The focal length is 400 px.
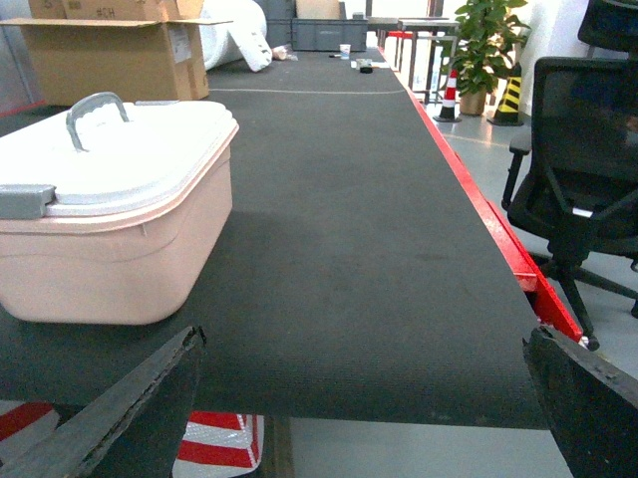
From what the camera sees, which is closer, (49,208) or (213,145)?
(49,208)

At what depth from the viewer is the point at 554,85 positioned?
1216 mm

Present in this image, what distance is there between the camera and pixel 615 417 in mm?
73

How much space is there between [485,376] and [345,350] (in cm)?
13.8

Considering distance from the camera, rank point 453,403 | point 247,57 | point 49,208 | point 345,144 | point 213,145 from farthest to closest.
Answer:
point 247,57
point 345,144
point 213,145
point 453,403
point 49,208

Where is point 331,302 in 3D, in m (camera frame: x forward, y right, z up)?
(0.461, 0.009, -0.062)

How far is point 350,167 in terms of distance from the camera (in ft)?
2.764

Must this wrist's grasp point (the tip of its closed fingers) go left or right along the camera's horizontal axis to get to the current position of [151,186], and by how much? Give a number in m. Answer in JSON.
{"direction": "left", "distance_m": 0.157}

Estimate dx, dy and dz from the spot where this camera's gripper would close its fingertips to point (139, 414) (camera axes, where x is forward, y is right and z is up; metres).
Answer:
(-0.030, -0.042, -0.007)

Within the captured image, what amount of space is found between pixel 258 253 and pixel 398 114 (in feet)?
2.922

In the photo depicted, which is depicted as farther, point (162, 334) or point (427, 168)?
point (427, 168)

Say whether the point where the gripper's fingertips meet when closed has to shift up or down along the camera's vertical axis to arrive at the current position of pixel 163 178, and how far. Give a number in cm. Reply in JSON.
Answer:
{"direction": "up", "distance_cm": 8.5}

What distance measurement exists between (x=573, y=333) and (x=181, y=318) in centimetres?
42.1

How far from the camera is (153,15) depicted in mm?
1185

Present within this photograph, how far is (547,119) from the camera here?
1.283m

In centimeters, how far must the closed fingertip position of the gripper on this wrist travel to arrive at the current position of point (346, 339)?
32.3

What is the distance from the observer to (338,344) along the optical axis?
412 millimetres

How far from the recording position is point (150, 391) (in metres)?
0.075

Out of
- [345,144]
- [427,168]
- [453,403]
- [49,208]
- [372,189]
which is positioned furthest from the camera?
[345,144]

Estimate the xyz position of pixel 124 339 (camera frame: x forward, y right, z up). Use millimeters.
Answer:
(415, -206, -95)

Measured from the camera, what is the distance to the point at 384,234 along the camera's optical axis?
59.8cm

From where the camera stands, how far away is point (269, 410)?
0.389 meters

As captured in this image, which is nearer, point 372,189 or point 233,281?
point 233,281

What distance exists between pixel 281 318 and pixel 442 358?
0.565 ft

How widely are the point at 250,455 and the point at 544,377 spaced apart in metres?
1.023

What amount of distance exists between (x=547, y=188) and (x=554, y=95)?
0.340 meters

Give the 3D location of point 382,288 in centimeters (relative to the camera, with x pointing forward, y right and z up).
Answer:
(48.4, 7.1, -4.9)
